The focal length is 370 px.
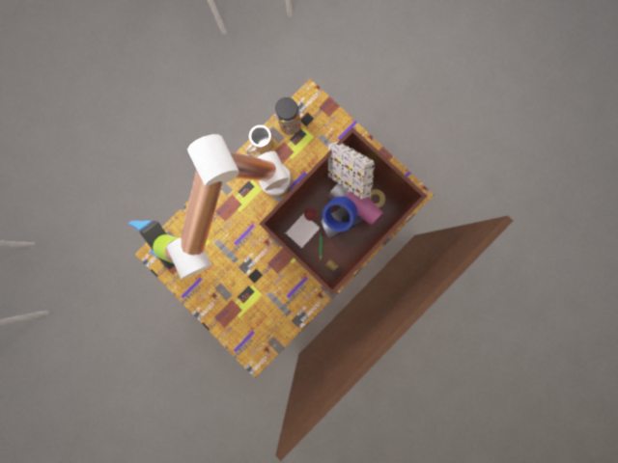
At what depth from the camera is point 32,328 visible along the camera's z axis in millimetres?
1998

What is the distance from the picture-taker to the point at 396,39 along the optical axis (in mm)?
2032

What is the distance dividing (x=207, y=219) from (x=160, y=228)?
0.223m

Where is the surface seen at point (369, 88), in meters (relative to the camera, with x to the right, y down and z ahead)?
(0.330, -0.783, 2.020)

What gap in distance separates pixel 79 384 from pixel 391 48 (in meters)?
2.475

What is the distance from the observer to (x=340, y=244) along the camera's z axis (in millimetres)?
1241

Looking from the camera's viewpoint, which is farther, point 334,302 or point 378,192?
point 334,302

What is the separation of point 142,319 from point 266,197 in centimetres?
119.5

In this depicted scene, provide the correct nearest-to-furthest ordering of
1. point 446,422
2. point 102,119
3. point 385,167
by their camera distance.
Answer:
point 385,167 < point 446,422 < point 102,119

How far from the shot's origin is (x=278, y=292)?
1.241 meters

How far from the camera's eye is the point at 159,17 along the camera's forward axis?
6.842 ft

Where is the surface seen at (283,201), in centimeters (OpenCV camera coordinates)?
(-7.5, -9.0, 108.8)

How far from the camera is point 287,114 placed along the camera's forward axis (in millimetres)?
1130

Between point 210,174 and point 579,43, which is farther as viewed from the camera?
point 579,43

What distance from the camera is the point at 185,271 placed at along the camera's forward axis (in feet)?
2.974

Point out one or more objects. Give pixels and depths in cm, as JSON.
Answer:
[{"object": "mug", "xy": [260, 138], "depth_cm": 127.2}, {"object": "box", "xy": [351, 170], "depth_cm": 104.4}]

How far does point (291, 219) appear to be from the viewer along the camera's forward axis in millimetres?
1252

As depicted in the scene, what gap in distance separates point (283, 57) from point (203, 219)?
4.956 feet
